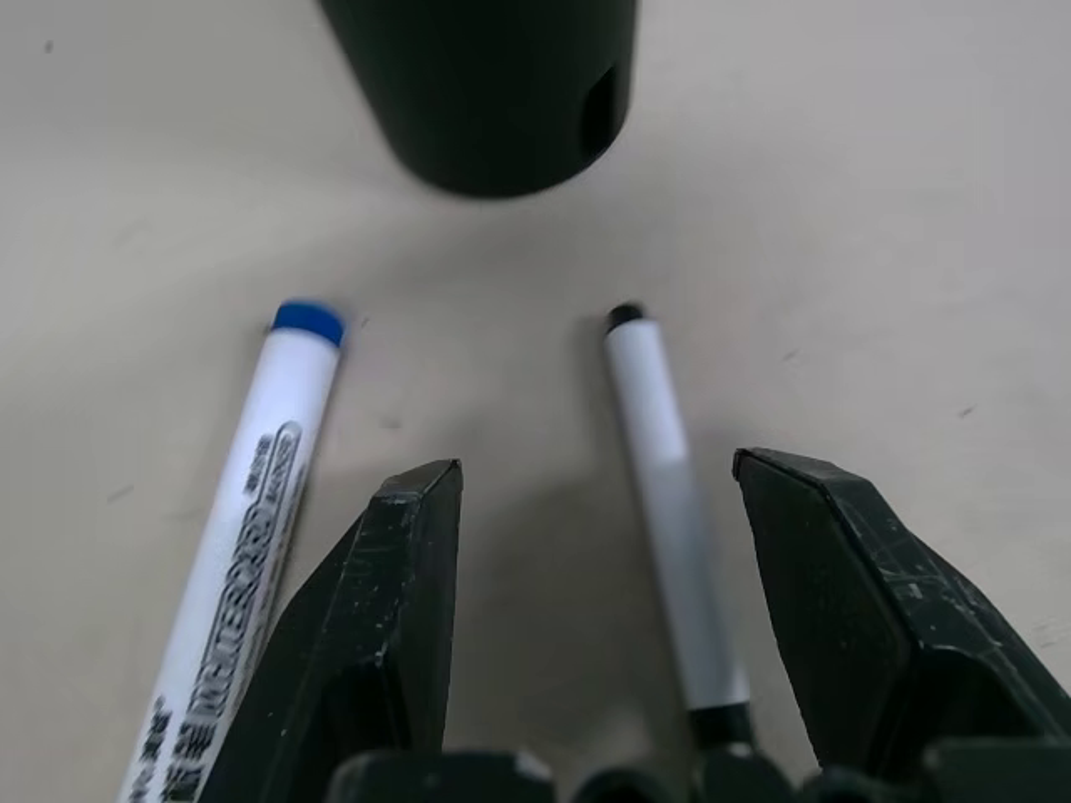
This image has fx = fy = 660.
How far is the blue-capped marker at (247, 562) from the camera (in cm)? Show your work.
Actual size: about 1.5 cm
Endpoints: (199, 547), (280, 573)
Size in the image = sqrt((280 - 199)^2 + (573 - 547)^2) = 85 px
Depth = focal length * actual size / size in the image = 660 * 1.5 / 85 = 11.6 cm
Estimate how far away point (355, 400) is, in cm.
13.6
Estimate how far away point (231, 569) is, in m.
0.117
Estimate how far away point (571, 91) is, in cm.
13.3
